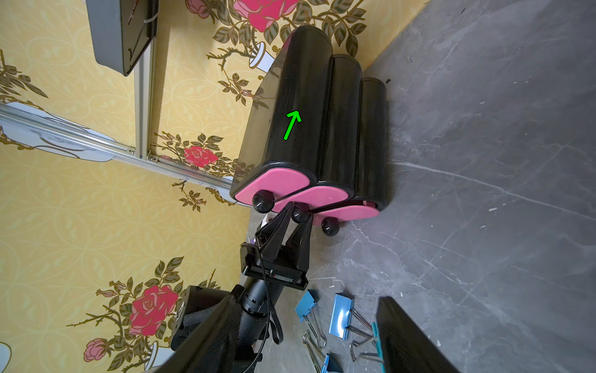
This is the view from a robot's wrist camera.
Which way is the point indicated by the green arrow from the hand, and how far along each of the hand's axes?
1.0 centimetres left, 5.2 centimetres up, 18.4 centimetres forward.
